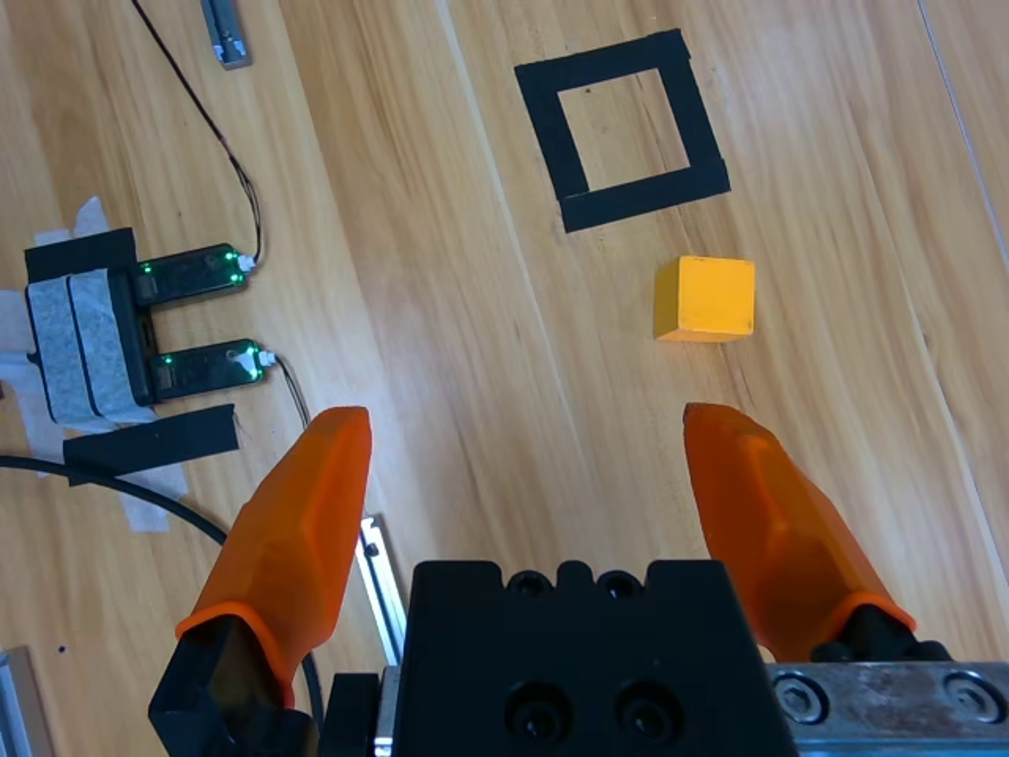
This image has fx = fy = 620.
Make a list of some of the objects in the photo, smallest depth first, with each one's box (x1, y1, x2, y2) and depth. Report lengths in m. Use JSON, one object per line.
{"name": "yellow cube", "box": [654, 255, 755, 342], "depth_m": 0.313}
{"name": "metal rail", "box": [355, 517, 407, 666], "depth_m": 0.326}
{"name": "black tape strip", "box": [63, 404, 238, 476], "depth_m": 0.327}
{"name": "black tape strip", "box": [25, 229, 137, 282], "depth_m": 0.328}
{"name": "black tape strip", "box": [516, 65, 590, 200], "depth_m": 0.353}
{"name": "black tape square", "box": [516, 30, 730, 232], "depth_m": 0.354}
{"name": "black tape strip", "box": [561, 161, 728, 232], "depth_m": 0.355}
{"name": "black tape strip", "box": [659, 62, 724, 167], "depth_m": 0.360}
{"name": "black tape strip", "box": [516, 30, 691, 93], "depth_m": 0.360}

